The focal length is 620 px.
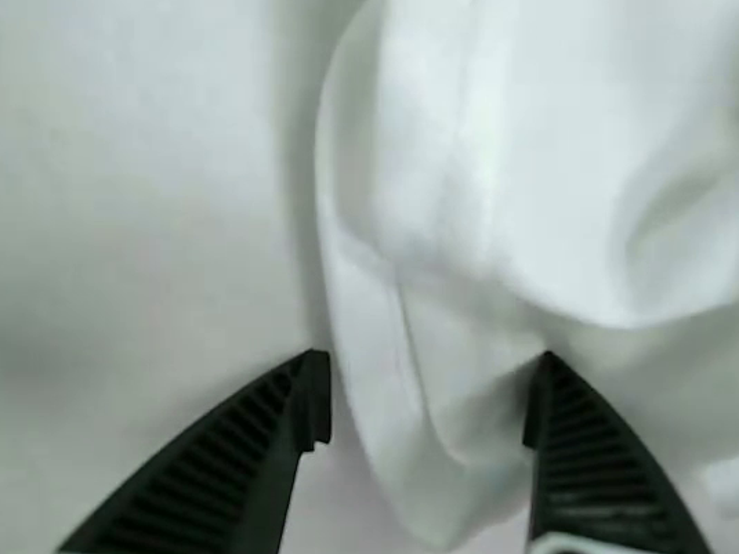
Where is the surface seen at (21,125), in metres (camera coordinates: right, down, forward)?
(-0.063, -0.027, 0.112)

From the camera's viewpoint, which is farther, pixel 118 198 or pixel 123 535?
pixel 118 198

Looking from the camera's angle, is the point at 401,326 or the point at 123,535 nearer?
the point at 123,535

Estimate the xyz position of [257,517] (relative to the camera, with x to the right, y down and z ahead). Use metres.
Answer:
(-0.017, 0.036, 0.092)

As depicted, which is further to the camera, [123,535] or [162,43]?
[162,43]

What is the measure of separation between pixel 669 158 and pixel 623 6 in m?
0.027

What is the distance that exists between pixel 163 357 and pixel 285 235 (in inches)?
1.42

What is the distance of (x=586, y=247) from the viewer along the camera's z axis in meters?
0.113

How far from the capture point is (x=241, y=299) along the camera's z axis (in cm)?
12.5

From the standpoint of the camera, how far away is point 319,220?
12.1 cm

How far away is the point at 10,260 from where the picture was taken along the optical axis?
120mm

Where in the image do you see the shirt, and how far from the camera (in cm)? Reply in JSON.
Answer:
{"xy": [470, 227], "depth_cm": 10.8}

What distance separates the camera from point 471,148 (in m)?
0.104

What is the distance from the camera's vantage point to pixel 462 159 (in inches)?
4.10

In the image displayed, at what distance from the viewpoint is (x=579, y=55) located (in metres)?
0.103

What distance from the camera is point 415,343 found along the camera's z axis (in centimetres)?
12.6

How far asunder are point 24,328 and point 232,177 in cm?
5.3

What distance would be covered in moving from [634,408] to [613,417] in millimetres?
28
